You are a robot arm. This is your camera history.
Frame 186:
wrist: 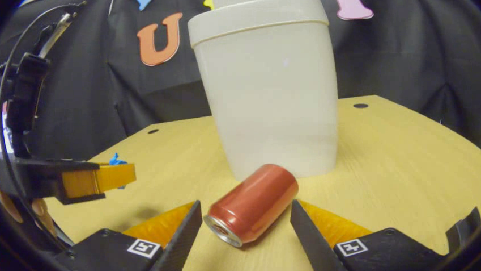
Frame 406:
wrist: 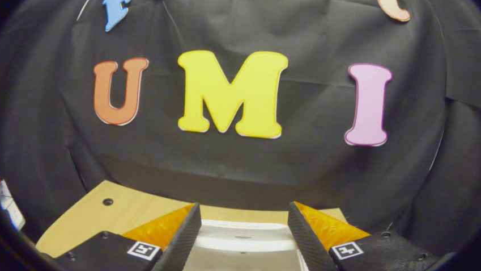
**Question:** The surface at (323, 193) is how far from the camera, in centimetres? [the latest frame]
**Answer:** 60.0

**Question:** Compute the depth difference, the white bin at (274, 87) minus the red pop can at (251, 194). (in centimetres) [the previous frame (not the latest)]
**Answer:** 4.3

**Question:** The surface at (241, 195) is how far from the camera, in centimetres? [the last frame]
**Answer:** 64.5

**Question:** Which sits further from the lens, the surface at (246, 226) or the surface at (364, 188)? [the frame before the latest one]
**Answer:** surface at (364, 188)

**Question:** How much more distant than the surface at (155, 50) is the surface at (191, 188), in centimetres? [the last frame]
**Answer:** 13.8

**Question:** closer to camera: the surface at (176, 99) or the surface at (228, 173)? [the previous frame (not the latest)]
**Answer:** surface at (228, 173)

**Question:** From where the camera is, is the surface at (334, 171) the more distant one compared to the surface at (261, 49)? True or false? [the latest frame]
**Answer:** true

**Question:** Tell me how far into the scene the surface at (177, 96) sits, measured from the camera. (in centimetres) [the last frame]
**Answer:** 56.5

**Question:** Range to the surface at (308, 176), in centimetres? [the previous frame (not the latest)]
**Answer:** 27.4

